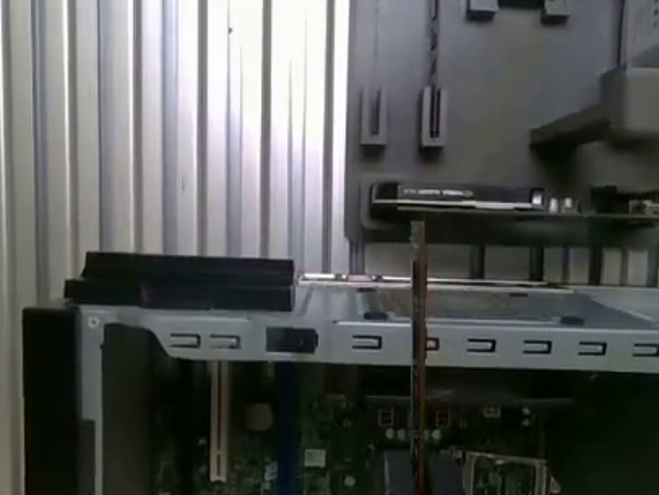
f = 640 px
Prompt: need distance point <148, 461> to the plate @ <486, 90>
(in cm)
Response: 31

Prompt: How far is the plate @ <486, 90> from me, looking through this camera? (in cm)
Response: 40

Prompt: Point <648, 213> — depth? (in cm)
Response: 33

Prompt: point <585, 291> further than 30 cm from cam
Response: yes

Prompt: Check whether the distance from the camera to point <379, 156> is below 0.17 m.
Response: no

